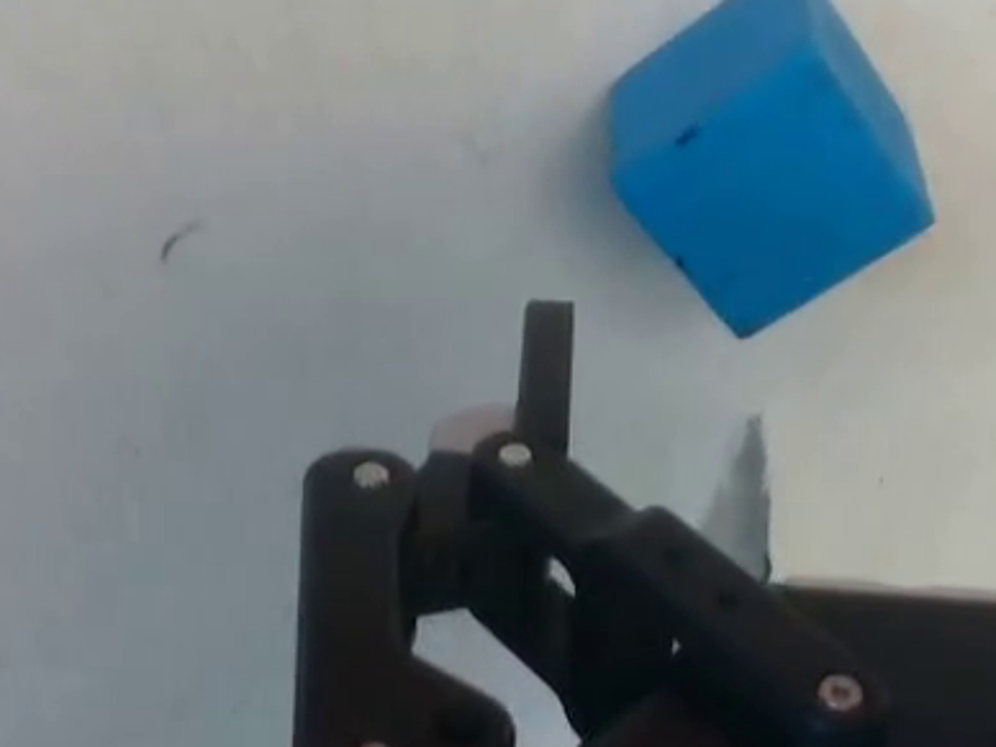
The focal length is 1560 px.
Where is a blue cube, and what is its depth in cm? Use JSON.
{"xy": [771, 139], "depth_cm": 31.2}
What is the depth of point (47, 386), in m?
0.417
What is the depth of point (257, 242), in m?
0.386
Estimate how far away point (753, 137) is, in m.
0.312
